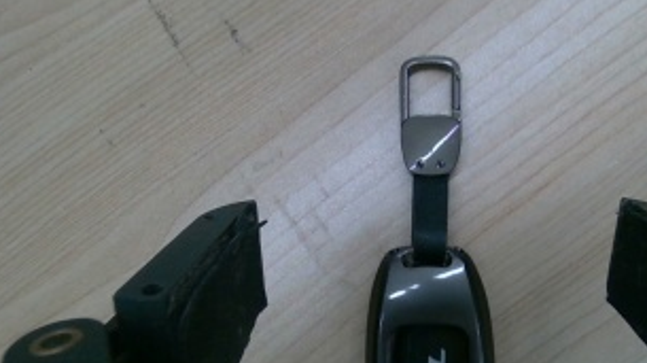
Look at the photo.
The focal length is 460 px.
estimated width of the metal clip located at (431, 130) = 2.0 centimetres
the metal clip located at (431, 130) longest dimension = 4.3 centimetres
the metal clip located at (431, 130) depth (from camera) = 15.8 centimetres
